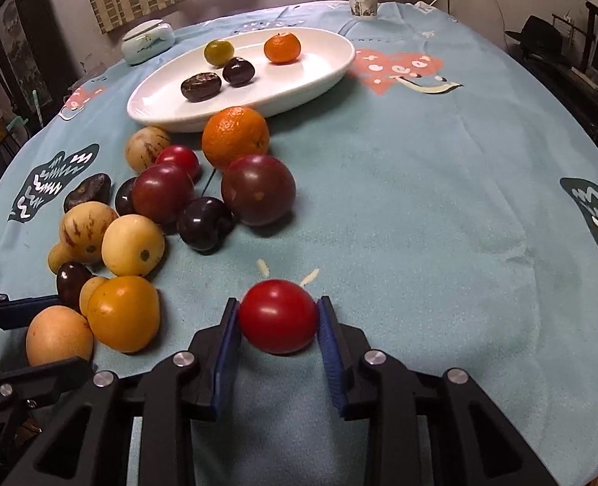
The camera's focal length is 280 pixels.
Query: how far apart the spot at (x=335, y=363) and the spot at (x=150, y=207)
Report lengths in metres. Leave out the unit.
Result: 0.129
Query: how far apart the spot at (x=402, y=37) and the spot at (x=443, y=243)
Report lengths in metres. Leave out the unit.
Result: 0.381
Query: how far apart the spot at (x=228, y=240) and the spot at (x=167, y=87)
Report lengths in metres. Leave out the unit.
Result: 0.268
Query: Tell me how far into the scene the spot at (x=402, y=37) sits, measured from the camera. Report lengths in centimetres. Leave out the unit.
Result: 32.7
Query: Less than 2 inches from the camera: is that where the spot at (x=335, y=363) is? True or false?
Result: false
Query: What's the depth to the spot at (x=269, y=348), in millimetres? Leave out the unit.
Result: 107
